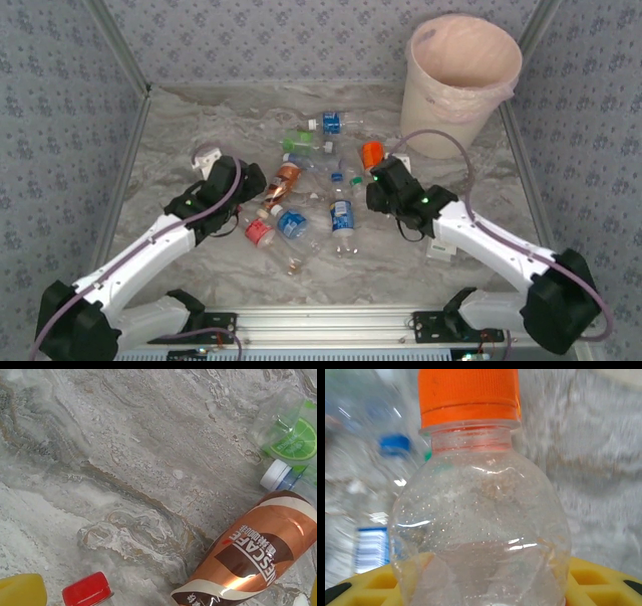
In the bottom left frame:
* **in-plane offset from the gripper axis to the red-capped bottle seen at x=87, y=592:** Left by 6 cm; down by 6 cm.
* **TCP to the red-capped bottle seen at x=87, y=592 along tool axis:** 6 cm.
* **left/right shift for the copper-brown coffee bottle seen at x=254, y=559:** Right by 6 cm.
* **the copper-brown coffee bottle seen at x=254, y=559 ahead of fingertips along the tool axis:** 9 cm.
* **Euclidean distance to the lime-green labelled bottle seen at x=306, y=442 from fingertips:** 23 cm.
